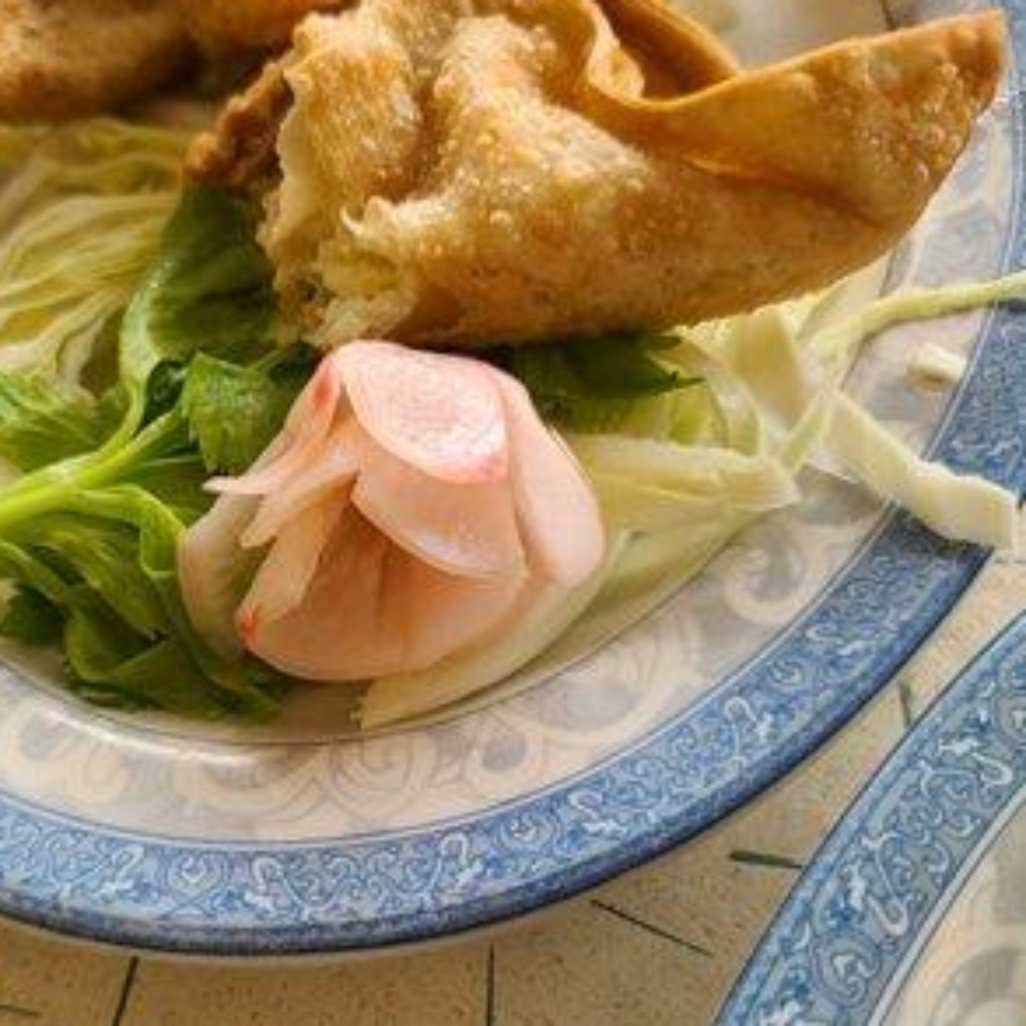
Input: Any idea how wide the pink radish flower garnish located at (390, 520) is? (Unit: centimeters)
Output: It measures about 5.0 cm.
